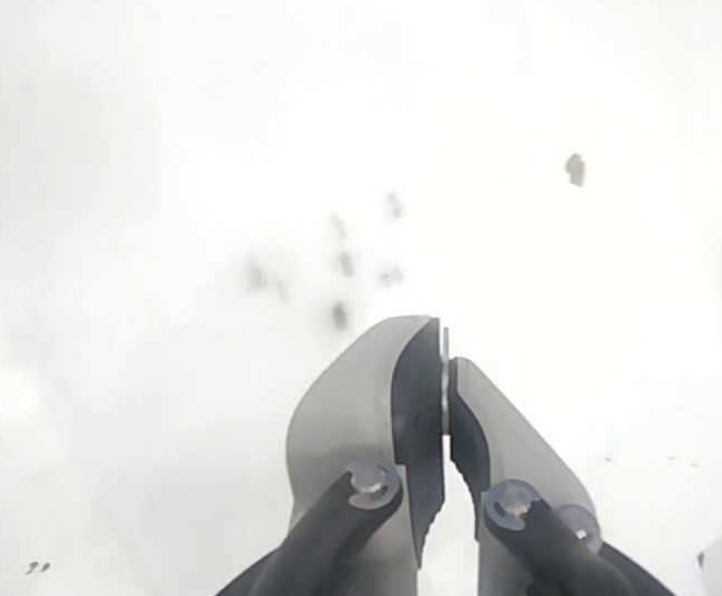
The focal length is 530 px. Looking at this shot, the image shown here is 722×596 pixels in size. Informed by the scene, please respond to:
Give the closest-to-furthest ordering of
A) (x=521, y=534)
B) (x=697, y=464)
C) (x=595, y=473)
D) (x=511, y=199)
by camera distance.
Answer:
(x=521, y=534) → (x=511, y=199) → (x=595, y=473) → (x=697, y=464)

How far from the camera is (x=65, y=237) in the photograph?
0.576 ft

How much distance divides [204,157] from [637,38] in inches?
7.81

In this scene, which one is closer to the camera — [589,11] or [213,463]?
[213,463]

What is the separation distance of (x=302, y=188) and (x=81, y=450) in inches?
4.39

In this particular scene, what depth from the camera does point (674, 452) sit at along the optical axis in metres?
0.264

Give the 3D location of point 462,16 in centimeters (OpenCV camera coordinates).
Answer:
(3.9, -10.7, 21.0)

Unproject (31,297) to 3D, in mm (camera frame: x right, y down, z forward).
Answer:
(-97, 0, 174)

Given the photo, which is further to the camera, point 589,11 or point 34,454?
point 589,11

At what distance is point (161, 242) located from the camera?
0.601 feet

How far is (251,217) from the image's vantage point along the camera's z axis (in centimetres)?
19.0

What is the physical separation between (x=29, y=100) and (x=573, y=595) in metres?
0.189

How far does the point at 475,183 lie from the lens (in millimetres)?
215

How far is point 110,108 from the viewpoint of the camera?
0.583 feet

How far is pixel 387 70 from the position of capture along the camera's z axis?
20.2 centimetres

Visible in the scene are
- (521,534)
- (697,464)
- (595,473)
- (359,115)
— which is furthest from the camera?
(697,464)

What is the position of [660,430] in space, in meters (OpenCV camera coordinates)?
(0.162, 0.071, 0.259)

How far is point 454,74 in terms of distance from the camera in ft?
0.689

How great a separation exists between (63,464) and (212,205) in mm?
95

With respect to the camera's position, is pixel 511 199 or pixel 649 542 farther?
pixel 649 542

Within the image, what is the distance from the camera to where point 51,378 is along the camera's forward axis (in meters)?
0.176

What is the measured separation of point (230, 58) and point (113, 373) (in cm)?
10.7

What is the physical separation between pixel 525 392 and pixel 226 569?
0.141m
